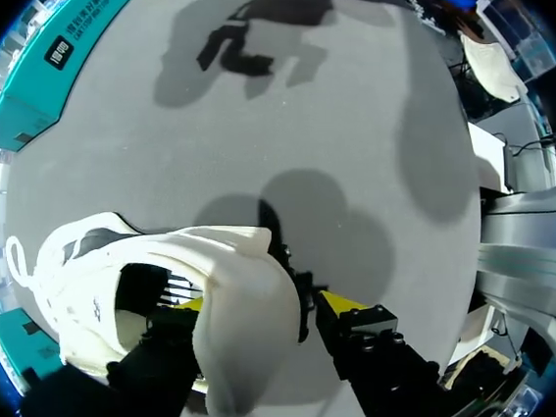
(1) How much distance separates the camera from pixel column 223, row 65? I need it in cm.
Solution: Looks like 17.3 cm.
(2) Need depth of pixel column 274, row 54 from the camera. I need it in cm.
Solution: About 17.4 cm.
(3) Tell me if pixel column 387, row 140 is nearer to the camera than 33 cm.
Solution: yes
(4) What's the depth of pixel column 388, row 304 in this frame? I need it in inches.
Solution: It's roughly 6.4 in from the lens.
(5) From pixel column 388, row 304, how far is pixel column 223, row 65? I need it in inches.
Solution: roughly 11.4 in
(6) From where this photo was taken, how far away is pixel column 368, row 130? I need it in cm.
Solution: Its depth is about 17.1 cm.
